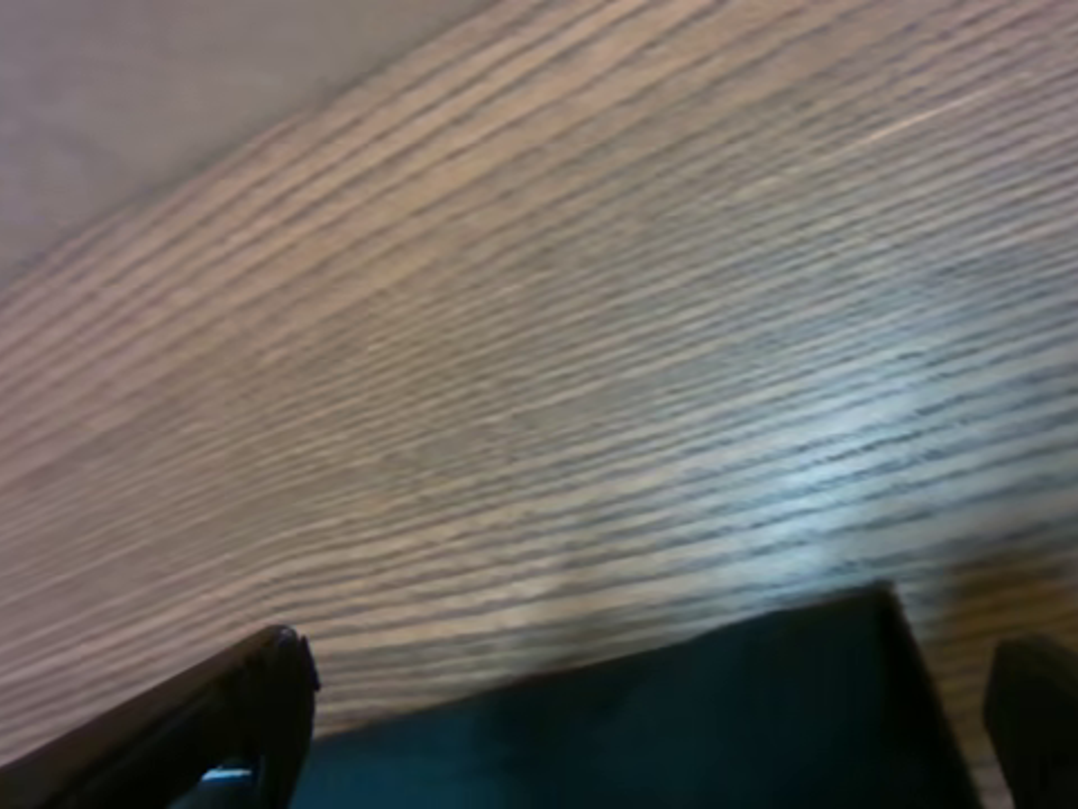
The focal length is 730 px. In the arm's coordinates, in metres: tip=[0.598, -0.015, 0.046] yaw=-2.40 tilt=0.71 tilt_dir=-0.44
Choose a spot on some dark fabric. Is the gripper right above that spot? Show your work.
Dark fabric: pixel (773, 715)
Where the gripper would land: (728, 634)
Error right in the image: about 0.008 m
Error up in the image: about -0.014 m
Image right, in the arm's axes = (cos(yaw), sin(yaw)) = (cos(-2.40), sin(-2.40)) = (-0.737, -0.675)
Image up, in the arm's axes = (-sin(yaw), cos(yaw)) = (0.675, -0.737)
Move = error right * image right + error up * image up = 0.008 * (-0.737, -0.675) + (-0.014) * (0.675, -0.737) = (-0.015, 0.005) m
Goal = tip + move = (0.598, -0.015) + (-0.015, 0.005) = (0.583, -0.010) m
Distance to move = sqrt((-0.015)^2 + 0.005^2) = 0.016 m
Lined up (within 0.02 m)? 0.016 < 0.02, so yes
